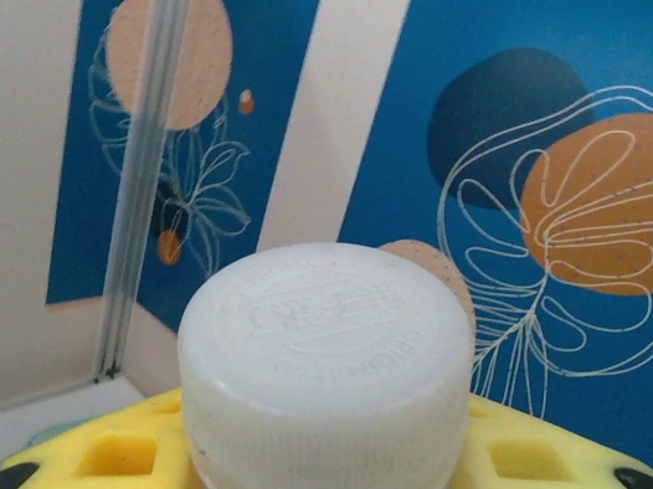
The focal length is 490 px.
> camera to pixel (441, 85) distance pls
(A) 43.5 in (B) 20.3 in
B
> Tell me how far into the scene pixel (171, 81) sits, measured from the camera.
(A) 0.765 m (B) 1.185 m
A
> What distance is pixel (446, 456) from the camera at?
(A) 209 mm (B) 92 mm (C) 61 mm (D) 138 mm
C
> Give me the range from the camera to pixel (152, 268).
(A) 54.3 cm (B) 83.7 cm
B
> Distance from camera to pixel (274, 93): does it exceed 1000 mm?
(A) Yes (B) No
B
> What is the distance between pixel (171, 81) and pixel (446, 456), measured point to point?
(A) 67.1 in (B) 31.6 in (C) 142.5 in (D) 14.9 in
B
